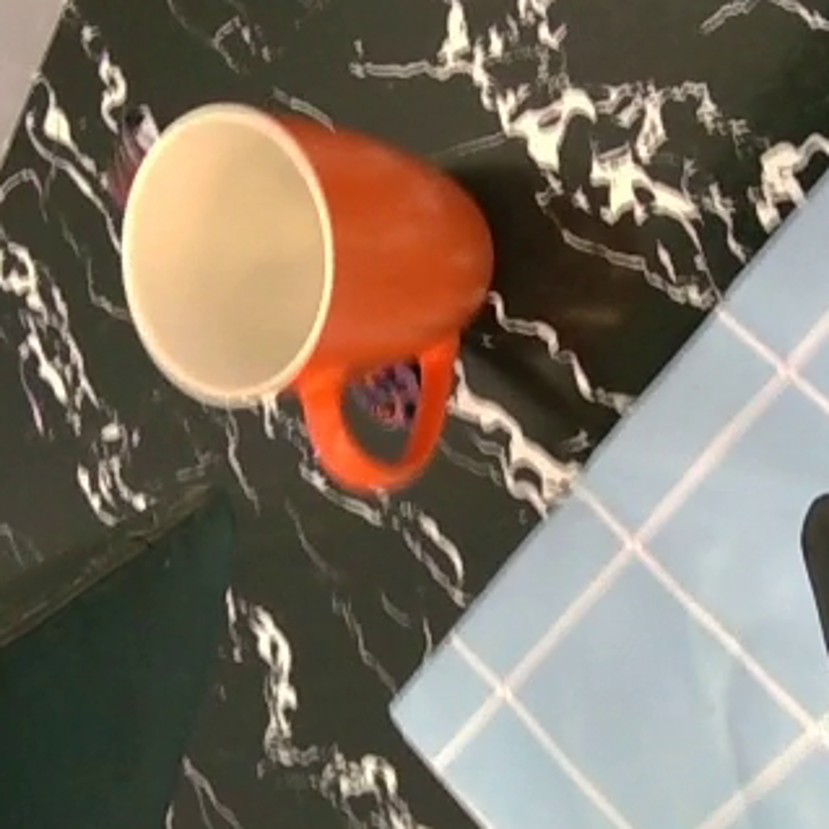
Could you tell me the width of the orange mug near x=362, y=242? About 11.2 cm, judging by the image.
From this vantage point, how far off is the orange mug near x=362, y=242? Close to 27.9 cm.
